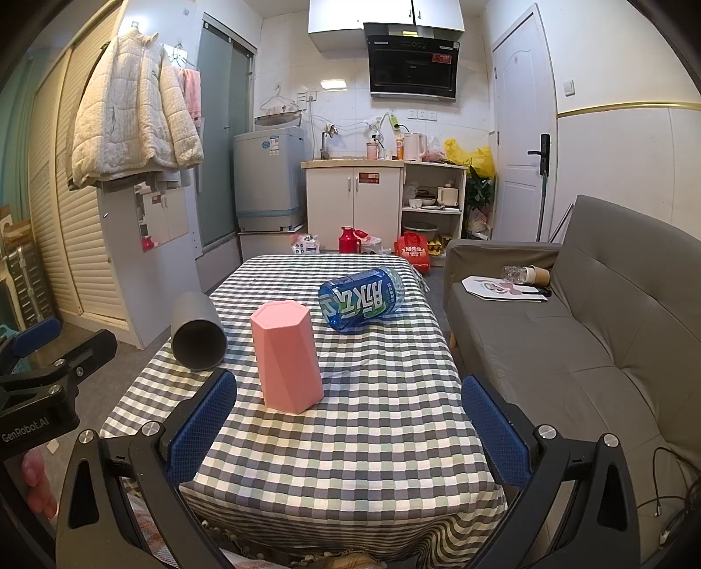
### In photo terms, if a rope tied to the grey cup located at 197,332 is pulled leftwards, does the grey cup located at 197,332 move away from the centre or toward the centre?
Away from the centre.

### Drag the grey cup located at 197,332 horizontally toward the nearest side edge of the frame. Which of its sides is at the front, left or right?
Left.

### Should the photographer's focus distance for the grey cup located at 197,332 be set nearer or farther compared with that for the pink cup located at 286,354?
Farther.

